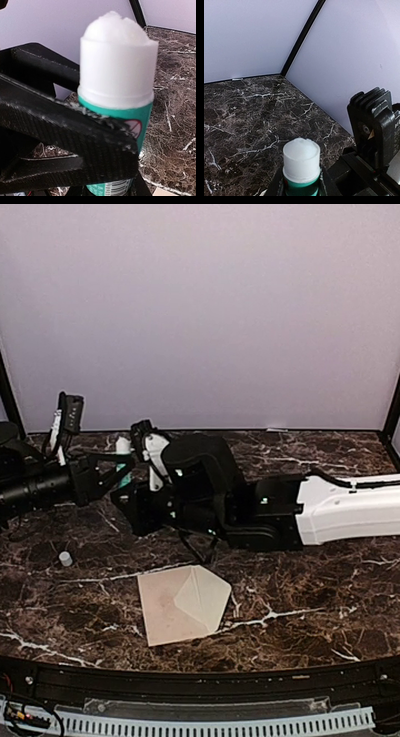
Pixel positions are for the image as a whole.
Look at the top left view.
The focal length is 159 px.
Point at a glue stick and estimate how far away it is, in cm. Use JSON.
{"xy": [116, 84], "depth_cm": 3.9}
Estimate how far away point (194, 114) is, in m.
0.334
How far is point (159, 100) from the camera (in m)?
0.403
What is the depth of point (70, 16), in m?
0.509
